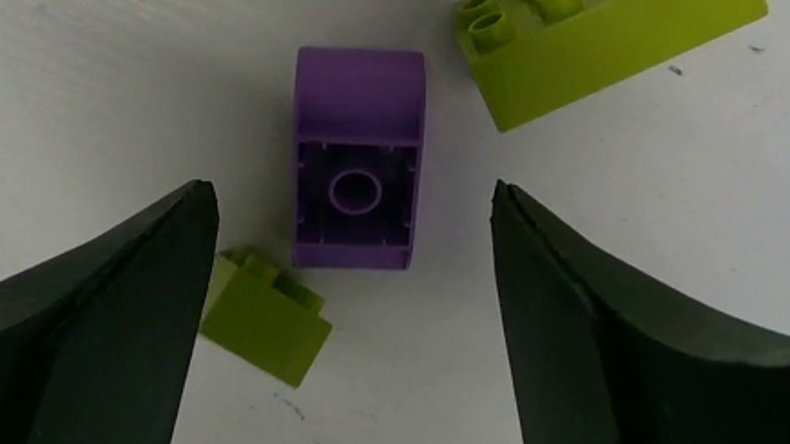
Q1. If the loose purple brick at pixel (357, 158) stays put and the long yellow-green brick at pixel (613, 29) is nudged so they touch, which way is the long yellow-green brick at pixel (613, 29) nudged, left or right, as the camera sees it?
A1. left

Q2. If the long yellow-green brick at pixel (613, 29) got shoved toward the loose purple brick at pixel (357, 158), would it move to the right from the camera's view?
A2. no

